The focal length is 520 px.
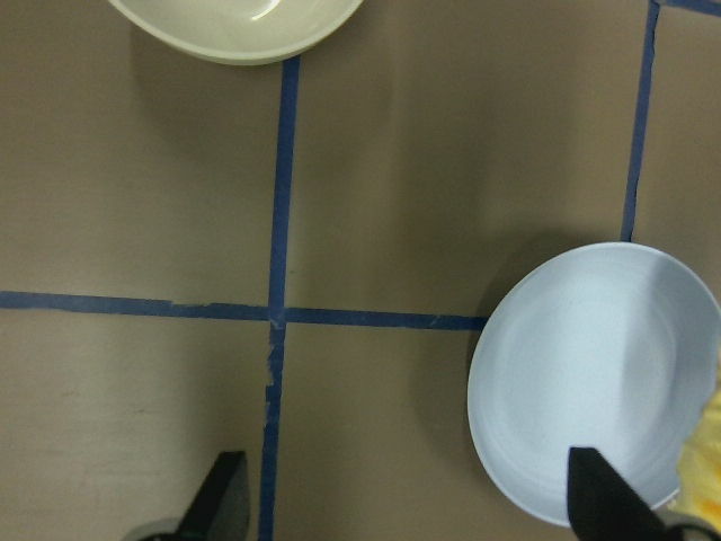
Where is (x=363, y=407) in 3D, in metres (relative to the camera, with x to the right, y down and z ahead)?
(0.000, 0.090, 0.350)

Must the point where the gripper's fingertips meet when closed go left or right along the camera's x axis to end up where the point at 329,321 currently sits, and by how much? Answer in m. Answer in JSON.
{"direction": "left", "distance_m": 0.035}

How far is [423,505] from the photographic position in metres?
0.366

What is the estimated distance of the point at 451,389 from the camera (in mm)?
362

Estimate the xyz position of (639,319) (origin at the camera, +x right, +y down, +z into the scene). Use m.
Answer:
(0.201, 0.034, 0.381)

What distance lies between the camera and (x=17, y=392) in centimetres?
30.8

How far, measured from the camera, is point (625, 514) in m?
0.112

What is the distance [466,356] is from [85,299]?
246mm

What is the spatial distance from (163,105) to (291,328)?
155mm

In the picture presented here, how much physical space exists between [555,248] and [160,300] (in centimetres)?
26.5

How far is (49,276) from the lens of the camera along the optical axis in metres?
0.305

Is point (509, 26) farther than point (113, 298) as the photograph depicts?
Yes

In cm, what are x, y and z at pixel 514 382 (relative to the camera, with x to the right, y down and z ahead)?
(10.5, 7.7, 36.6)

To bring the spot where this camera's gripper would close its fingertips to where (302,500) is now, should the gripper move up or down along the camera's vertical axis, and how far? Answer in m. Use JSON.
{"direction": "down", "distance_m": 0.095}

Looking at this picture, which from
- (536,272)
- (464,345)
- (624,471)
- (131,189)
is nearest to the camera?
(131,189)

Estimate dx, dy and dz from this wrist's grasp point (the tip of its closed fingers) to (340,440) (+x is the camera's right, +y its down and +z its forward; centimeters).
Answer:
(-2.8, 5.5, 18.9)

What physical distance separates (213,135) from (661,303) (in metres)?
0.330

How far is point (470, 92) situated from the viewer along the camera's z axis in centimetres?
34.4

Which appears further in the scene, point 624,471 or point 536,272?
point 624,471

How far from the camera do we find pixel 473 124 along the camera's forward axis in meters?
0.347

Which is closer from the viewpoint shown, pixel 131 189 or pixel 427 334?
pixel 131 189

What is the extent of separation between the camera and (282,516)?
0.347 m

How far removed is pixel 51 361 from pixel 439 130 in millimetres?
279

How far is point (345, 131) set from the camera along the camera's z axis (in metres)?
0.331

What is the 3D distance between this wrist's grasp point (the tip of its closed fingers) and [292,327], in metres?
0.186

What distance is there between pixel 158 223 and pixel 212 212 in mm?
32

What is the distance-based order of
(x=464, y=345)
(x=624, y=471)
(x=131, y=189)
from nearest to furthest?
(x=131, y=189) < (x=464, y=345) < (x=624, y=471)
